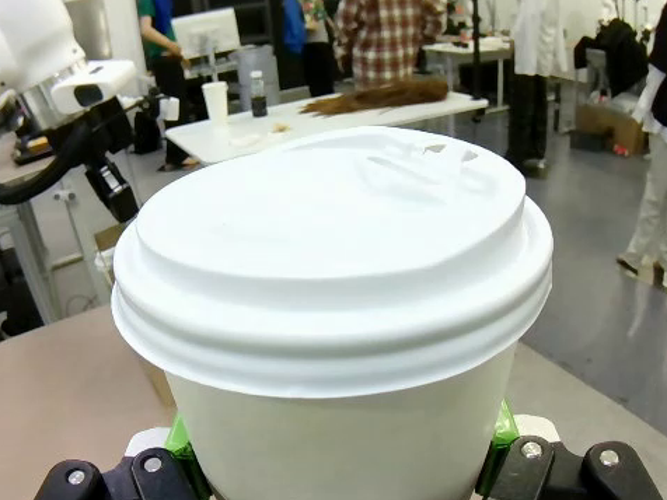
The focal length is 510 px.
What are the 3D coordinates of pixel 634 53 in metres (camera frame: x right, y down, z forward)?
(2.505, -1.615, 3.508)

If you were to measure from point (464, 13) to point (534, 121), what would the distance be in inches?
81.98

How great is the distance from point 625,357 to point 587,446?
0.55m

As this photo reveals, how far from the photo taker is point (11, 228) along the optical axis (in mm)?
1803

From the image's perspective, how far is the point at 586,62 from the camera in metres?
3.80

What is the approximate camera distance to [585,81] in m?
4.11

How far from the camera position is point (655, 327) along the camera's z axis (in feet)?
6.42

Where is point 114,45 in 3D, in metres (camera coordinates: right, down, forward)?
(-2.690, -2.540, 5.572)

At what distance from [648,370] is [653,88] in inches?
47.43

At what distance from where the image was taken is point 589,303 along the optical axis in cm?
218.4

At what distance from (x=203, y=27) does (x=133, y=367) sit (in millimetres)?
4699

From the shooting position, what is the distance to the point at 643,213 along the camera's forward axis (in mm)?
2241

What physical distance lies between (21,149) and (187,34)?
3138 millimetres

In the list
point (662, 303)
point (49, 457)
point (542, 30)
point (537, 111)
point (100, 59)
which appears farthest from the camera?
point (100, 59)

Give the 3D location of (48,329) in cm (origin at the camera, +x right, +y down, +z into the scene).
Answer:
(-48.7, 13.7, 77.4)

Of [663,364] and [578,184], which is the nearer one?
[663,364]

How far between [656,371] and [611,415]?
0.37 m

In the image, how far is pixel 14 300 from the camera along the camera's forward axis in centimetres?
216.7

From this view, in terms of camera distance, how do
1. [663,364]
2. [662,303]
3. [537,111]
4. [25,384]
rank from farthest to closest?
[537,111]
[662,303]
[663,364]
[25,384]

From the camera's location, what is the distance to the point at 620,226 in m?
2.81

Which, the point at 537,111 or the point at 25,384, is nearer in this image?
the point at 25,384

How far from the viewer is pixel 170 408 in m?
0.61
